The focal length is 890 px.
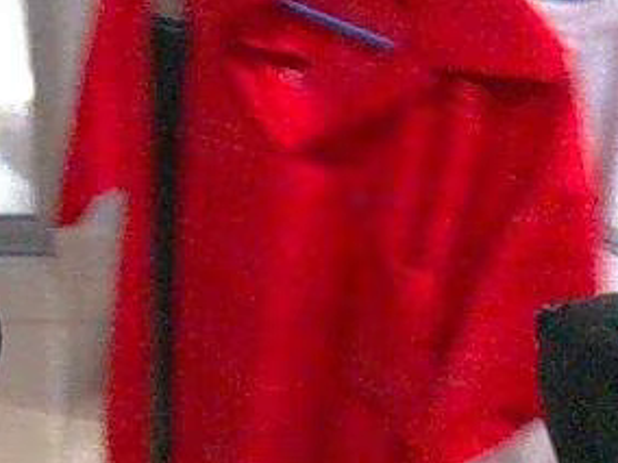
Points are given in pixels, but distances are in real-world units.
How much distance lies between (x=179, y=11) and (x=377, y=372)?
0.867 feet

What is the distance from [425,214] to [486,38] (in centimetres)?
11.1

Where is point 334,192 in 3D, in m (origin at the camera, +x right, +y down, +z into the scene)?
(0.015, -0.025, 0.578)

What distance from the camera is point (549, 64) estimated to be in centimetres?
47.9

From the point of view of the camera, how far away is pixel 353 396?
626 mm

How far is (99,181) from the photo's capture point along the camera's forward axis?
684 mm

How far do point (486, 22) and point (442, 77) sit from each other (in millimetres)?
40

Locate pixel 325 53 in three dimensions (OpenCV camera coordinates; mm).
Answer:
(9, -109, 557)

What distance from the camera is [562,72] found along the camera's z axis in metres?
0.48

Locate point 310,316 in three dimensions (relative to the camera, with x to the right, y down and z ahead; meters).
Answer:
(0.000, 0.058, 0.615)

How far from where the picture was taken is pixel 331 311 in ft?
2.00

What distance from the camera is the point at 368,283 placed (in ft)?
1.91

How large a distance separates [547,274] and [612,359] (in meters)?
0.46

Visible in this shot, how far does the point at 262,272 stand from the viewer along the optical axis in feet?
2.00

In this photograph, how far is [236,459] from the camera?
685 mm

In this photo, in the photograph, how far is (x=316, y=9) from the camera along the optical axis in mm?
548

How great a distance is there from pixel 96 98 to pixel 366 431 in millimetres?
312

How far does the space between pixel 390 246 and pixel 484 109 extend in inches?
4.06
